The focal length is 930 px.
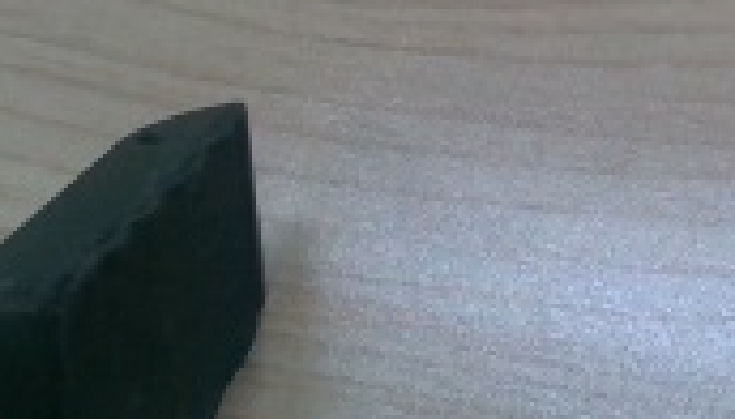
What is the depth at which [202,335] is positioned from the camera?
3.33 inches

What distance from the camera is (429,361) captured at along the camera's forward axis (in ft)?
0.346

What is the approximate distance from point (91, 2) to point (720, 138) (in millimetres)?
85

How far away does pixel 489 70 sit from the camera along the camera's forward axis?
0.117 m

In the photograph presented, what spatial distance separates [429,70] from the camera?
11.8cm

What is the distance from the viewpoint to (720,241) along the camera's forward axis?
10.4 cm

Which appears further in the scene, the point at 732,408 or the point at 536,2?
the point at 536,2

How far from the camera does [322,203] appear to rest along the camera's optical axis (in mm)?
114

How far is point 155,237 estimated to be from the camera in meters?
0.077

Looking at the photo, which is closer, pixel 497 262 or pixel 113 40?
pixel 497 262

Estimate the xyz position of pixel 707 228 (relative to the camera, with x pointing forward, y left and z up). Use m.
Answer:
(0.104, -0.040, -0.003)

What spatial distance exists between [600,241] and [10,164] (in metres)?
0.073

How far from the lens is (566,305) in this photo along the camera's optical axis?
105 millimetres

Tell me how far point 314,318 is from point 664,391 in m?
0.040

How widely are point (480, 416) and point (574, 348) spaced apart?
0.013 m

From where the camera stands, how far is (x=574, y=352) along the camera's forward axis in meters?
0.103

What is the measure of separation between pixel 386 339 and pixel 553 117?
33 millimetres

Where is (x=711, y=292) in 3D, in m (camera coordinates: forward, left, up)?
(0.102, -0.039, -0.010)

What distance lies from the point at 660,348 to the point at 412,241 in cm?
3.1

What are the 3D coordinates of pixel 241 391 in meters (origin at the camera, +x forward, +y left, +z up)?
(0.108, 0.013, -0.019)

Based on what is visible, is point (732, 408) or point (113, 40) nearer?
point (732, 408)
